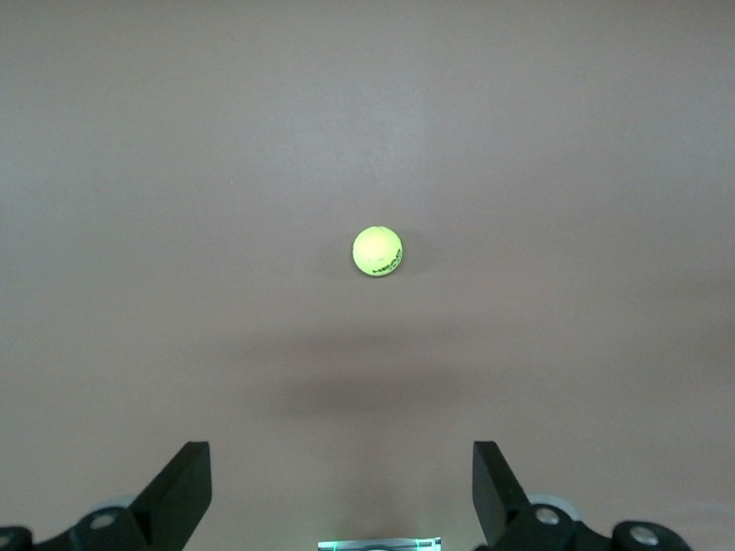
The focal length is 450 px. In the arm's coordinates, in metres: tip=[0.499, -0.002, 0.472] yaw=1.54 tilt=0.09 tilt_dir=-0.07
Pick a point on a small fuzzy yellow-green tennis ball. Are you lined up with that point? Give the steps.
Small fuzzy yellow-green tennis ball: at (376, 249)
Where the gripper would land: (364, 270)
Gap right in the image ~ 0.016 m
Gap up in the image ~ 0.028 m
Image right, in the arm's axes = (cos(yaw), sin(yaw)) = (cos(1.54), sin(1.54)) = (0.031, 1.000)
Image up, in the arm's axes = (-sin(yaw), cos(yaw)) = (-1.000, 0.031)
Move = gap right * image right + gap up * image up = 0.016 * (0.031, 1.000) + 0.028 * (-1.000, 0.031) = (-0.028, 0.017) m
Target = tip + move = (0.499, -0.002) + (-0.028, 0.017) = (0.471, 0.015) m
Length of the move = sqrt((-0.028)**2 + 0.017**2) = 0.033 m
Lined up (within 0.02 m)? 0.033 >= 0.02, so no
